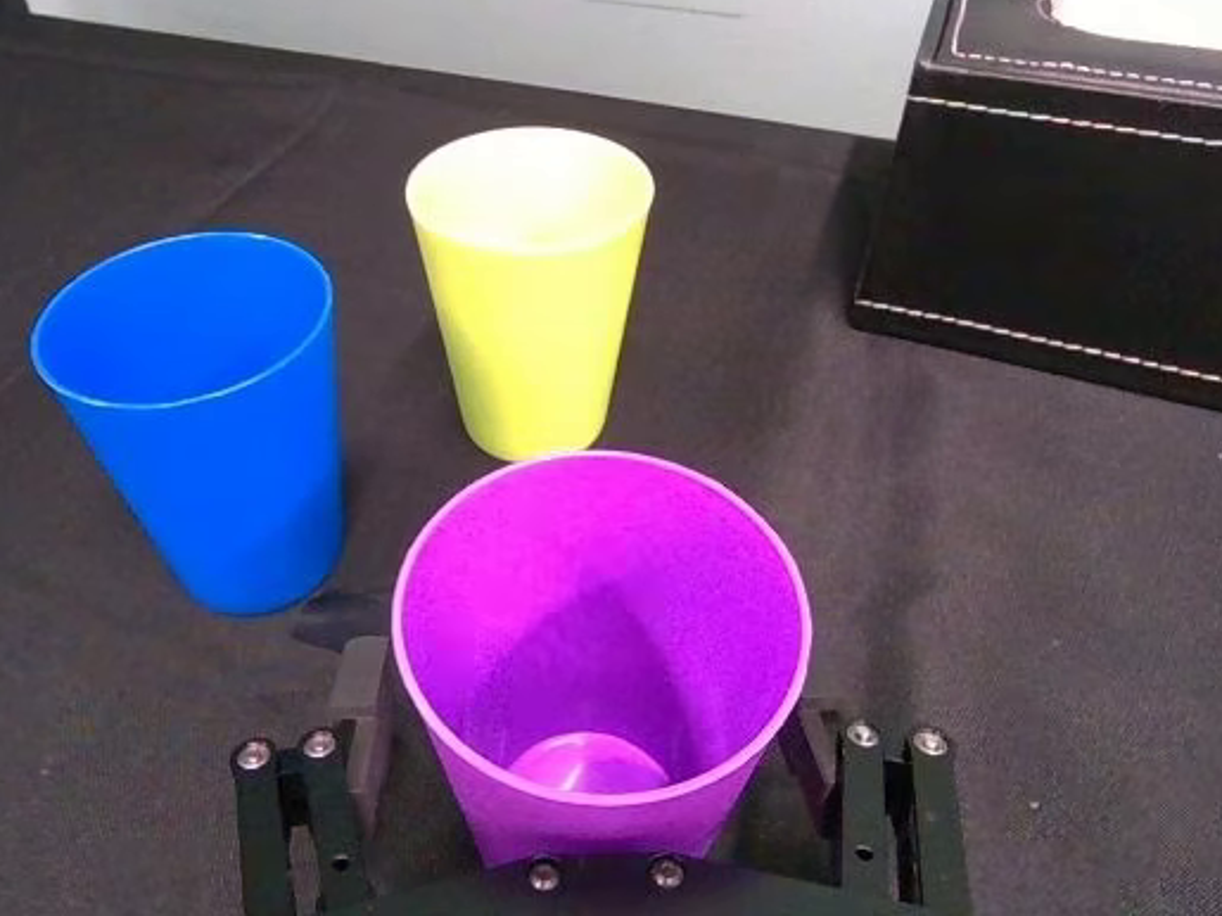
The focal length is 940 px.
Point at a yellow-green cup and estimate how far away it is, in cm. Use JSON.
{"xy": [530, 217], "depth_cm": 27.7}
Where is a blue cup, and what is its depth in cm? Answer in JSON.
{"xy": [183, 352], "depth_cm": 24.0}
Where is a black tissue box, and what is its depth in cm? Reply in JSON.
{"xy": [1073, 221], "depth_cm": 27.1}
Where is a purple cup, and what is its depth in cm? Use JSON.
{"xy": [603, 630], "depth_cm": 18.3}
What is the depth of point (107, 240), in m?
0.38
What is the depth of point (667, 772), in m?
0.19
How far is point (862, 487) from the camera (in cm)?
26.9
